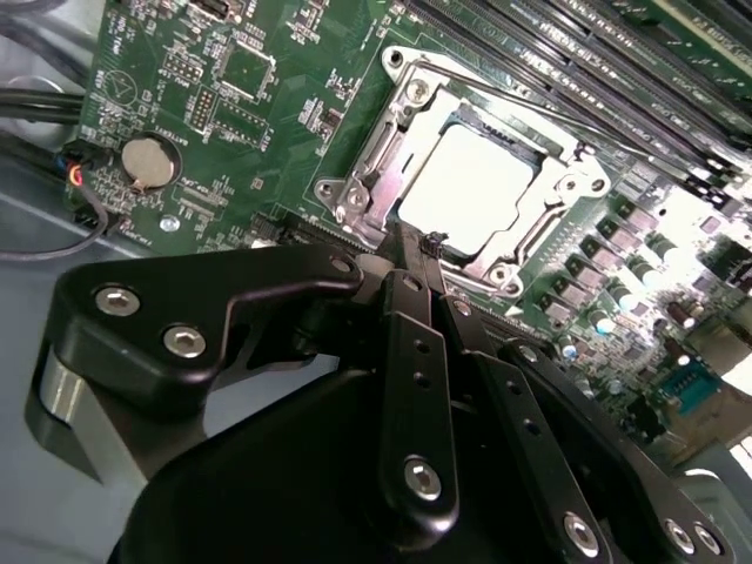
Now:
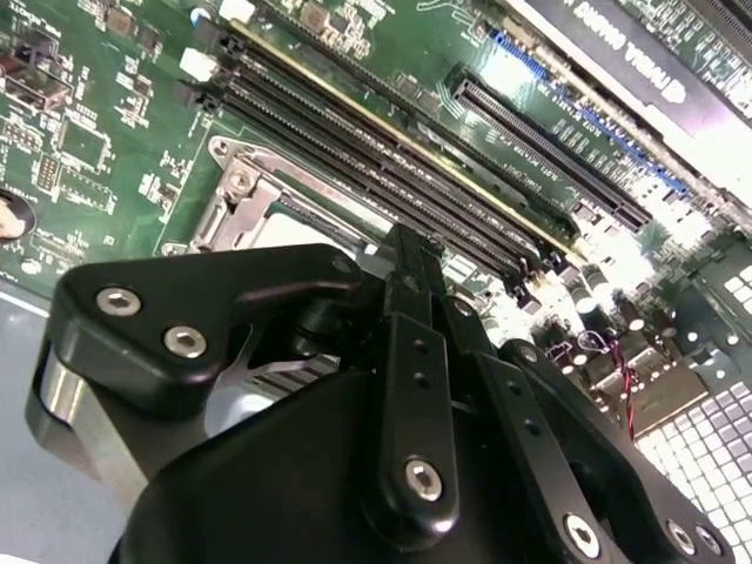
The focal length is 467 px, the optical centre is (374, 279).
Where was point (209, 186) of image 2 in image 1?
[376, 107]
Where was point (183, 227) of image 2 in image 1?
[341, 159]
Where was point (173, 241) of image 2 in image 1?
[327, 177]
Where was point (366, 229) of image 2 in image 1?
[540, 143]
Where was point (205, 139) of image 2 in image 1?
[377, 51]
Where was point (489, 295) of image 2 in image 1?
[663, 213]
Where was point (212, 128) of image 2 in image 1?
[386, 37]
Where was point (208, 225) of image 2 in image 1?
[376, 148]
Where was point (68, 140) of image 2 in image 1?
[231, 67]
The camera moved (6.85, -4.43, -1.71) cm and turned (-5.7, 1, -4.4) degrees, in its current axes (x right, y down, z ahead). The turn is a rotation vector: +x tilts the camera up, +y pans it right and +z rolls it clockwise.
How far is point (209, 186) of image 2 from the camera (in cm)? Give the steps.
In image 1: (376, 107)
Lens distortion: small
With the camera's turn undone = (376, 107) rotated by (5.7, -1, 4.4) degrees = (383, 53)
Disparity in x = 383 - 209 = 174 px
Pixels from centre = 383 - 374 = 9 px
Depth = (focal length * move right - pixels from centre * move ahead) / disparity = (467 * 6.85 - 9 * (-1.71)) / 174 = (3198.95 - (-15.39)) / 174 = 3214.34 / 174 = 18.5 cm
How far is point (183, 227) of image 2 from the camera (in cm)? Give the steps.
In image 1: (341, 159)
Lens distortion: small
With the camera's turn undone = (341, 159) rotated by (5.7, -1, 4.4) degrees = (343, 105)
Disparity in x = 343 - 183 = 160 px
Pixels from centre = 343 - 374 = -31 px
Depth = (focal length * move right - pixels from centre * move ahead) / disparity = (467 * 6.85 - (-31) * (-1.71)) / 160 = (3198.95 - 53.01) / 160 = 3145.94 / 160 = 19.7 cm
